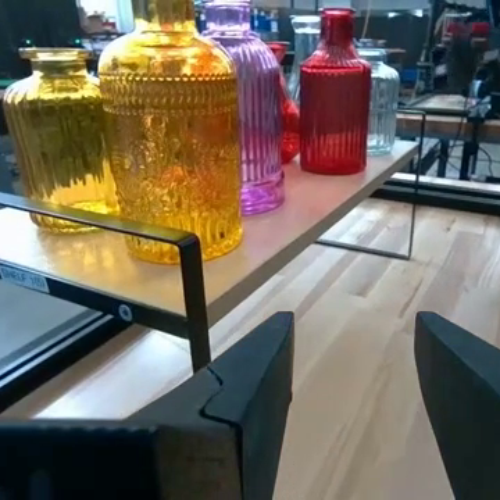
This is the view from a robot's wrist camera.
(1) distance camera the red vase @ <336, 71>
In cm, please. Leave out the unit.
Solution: 34.6
